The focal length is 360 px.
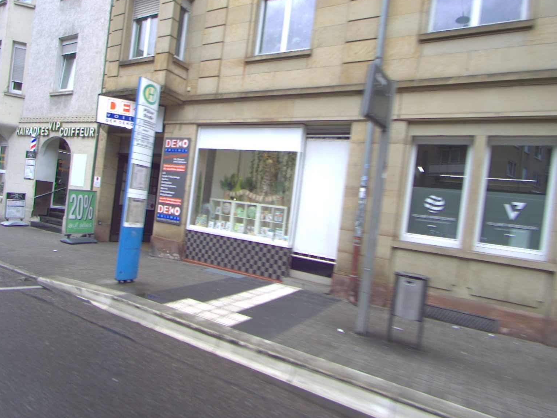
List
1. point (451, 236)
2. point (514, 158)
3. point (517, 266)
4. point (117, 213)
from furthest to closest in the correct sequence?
point (117, 213), point (514, 158), point (451, 236), point (517, 266)

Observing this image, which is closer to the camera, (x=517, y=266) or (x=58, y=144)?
(x=517, y=266)

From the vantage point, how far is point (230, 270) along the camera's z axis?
8.35 m

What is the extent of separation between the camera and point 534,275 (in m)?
5.80

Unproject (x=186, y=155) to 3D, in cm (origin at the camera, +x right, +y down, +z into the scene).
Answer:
(-237, -132, 911)

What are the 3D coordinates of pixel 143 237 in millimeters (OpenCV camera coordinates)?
(-2468, 490, 6397)

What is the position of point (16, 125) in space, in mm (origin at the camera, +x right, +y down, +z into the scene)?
(-9829, -3031, 12972)

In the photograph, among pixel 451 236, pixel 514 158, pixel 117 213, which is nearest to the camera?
pixel 451 236

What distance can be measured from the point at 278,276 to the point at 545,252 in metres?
4.65

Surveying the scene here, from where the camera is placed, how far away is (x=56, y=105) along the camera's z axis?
474 inches

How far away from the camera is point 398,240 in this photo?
22.1 ft

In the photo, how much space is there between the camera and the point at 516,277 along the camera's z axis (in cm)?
590

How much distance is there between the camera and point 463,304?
6169 mm

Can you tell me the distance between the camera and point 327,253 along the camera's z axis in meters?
7.58

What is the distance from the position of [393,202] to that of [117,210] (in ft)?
28.1

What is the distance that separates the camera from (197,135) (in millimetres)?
9120

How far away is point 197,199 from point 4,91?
31.6ft

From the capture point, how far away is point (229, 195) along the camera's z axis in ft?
31.7

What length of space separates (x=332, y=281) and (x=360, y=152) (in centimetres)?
254

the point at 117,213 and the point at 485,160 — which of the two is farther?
the point at 117,213

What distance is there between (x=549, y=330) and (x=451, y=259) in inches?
63.0

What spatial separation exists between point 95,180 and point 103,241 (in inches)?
72.8

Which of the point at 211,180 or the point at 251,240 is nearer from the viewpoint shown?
the point at 251,240
